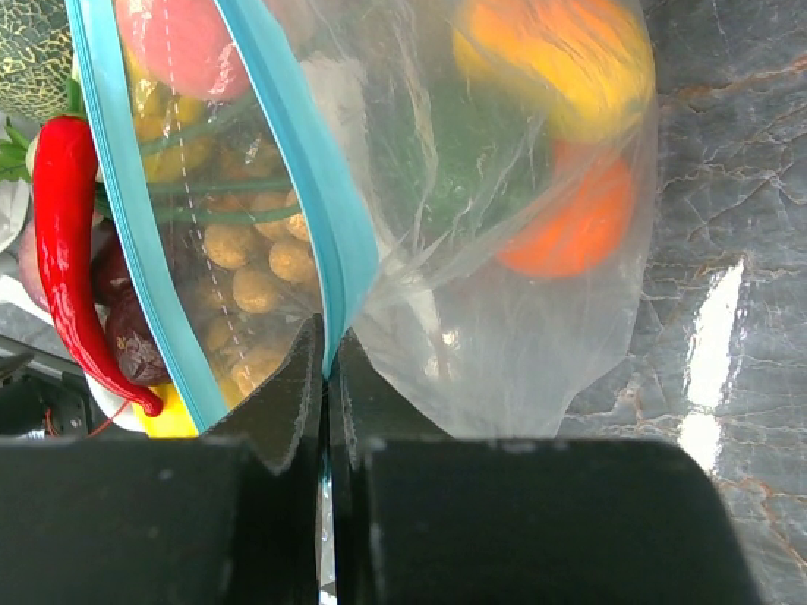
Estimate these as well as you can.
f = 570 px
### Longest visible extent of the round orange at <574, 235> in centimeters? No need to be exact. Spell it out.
seven centimetres

